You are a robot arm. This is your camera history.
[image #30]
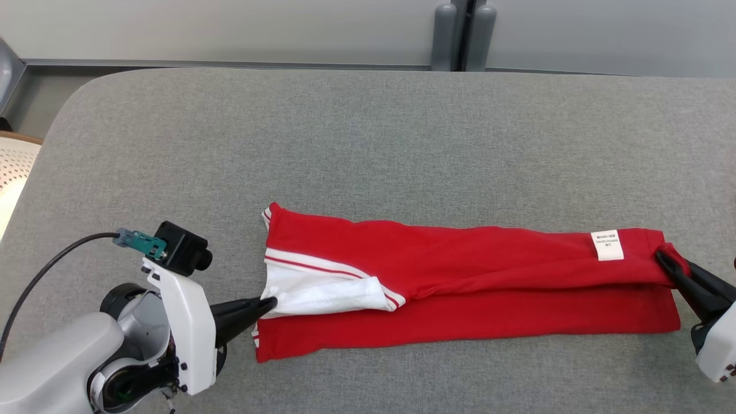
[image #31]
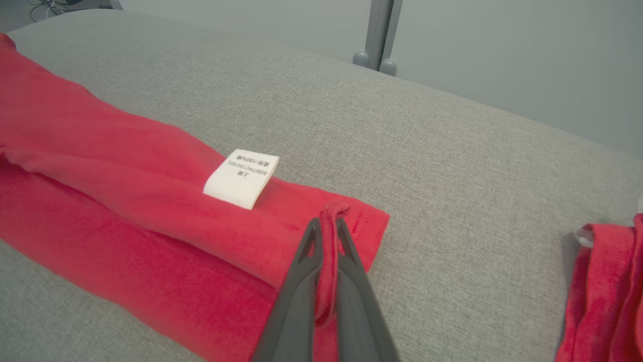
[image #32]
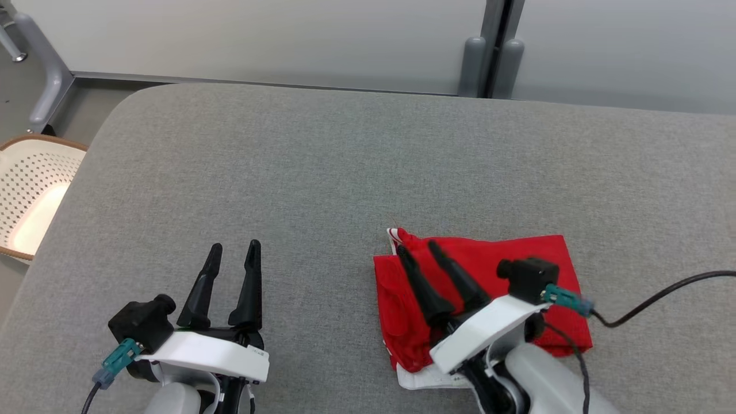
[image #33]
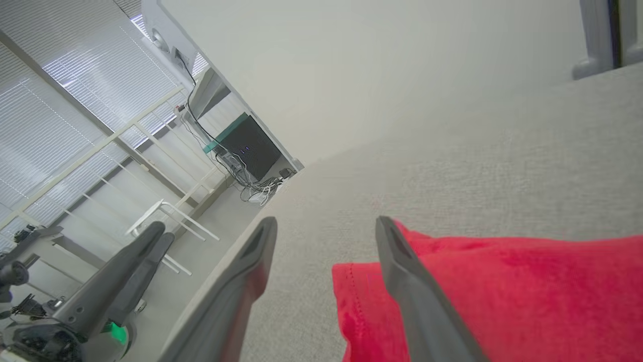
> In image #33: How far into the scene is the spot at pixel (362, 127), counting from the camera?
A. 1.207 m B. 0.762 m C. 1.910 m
B. 0.762 m
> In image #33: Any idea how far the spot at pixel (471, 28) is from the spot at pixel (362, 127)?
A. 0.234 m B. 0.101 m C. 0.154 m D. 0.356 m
D. 0.356 m
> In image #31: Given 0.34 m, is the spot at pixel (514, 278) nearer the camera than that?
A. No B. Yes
B. Yes
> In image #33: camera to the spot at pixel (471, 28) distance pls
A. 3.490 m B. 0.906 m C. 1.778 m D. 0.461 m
D. 0.461 m
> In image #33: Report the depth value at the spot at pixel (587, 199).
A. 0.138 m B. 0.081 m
A. 0.138 m
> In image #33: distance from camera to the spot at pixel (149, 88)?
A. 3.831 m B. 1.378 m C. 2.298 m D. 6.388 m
C. 2.298 m
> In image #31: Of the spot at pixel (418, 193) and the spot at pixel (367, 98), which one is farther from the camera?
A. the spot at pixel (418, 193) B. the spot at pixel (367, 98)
B. the spot at pixel (367, 98)
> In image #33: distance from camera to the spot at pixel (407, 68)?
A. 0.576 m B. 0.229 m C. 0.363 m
A. 0.576 m
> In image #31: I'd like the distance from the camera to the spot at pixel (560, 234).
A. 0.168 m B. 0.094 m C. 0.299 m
A. 0.168 m
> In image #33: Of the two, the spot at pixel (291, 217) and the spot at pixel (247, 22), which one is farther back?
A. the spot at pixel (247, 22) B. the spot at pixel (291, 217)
A. the spot at pixel (247, 22)
